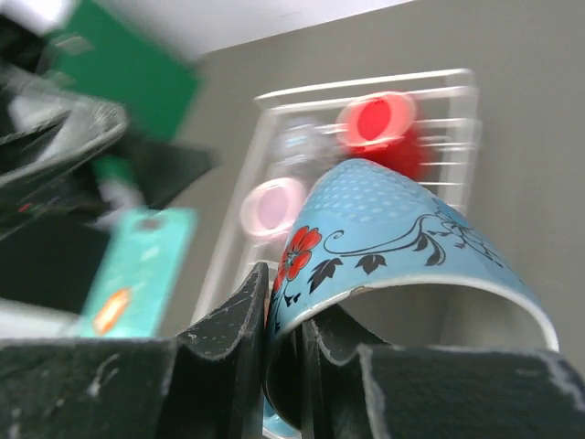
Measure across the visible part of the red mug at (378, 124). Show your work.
Physical size ≈ 9.3 cm
Endpoints: (342, 111), (420, 140)
Size in the image = √((420 − 342)² + (140 − 111)²) = 83 px
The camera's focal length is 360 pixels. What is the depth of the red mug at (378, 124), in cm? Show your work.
Depth = focal length × physical size / size in the image = 360 × 9.3 / 83 = 40.3 cm
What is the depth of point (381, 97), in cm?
39.8
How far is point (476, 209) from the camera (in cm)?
42.7
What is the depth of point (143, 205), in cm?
29.0
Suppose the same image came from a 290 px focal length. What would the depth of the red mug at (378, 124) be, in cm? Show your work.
Depth = focal length × physical size / size in the image = 290 × 9.3 / 83 = 32.5 cm
